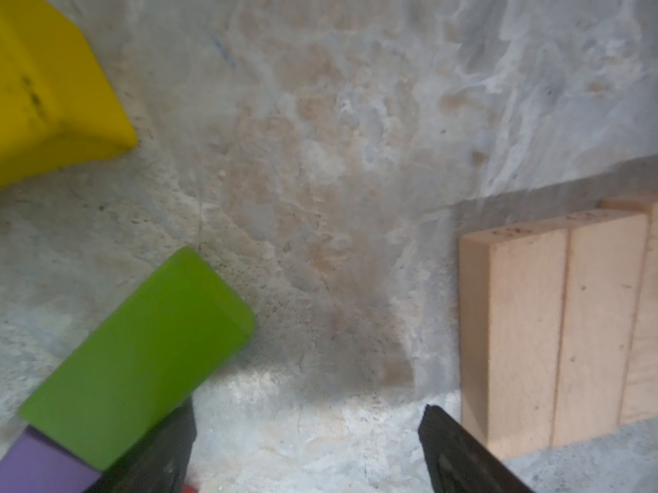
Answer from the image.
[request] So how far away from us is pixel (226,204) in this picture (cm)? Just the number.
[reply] 7.9
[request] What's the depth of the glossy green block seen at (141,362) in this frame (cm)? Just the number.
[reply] 6.9
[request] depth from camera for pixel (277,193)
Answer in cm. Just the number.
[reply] 8.2
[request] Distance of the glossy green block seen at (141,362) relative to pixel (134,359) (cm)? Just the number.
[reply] 0.2
